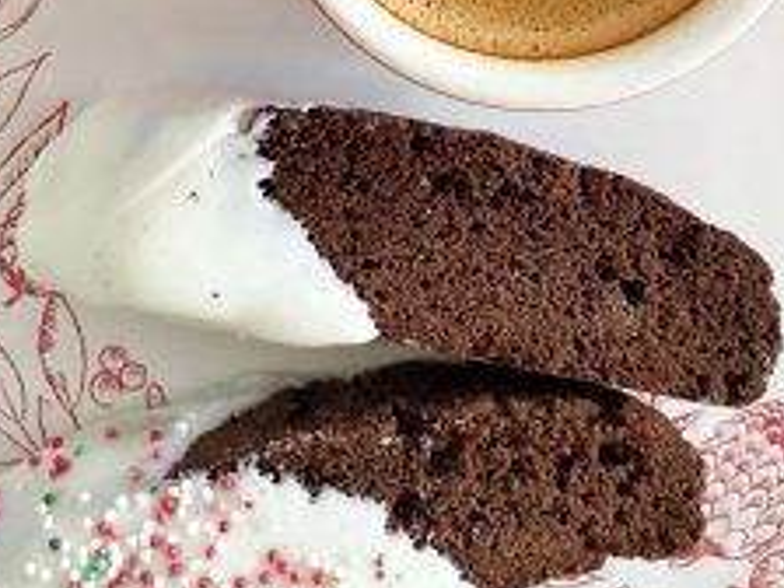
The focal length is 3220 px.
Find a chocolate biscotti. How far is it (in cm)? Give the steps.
Pixel: (397, 246)
Endpoints: (33, 176), (775, 309)
Size in pixels = √((775 − 33)² + (309 − 176)²) = 754 px
True size ≈ 9.6 cm
Distance from the camera = focal length × true size ÷ size in pixels = 3220 × 9.6 ÷ 754 = 41.0 cm
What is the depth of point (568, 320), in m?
0.41
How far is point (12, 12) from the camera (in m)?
0.41
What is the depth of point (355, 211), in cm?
40.8
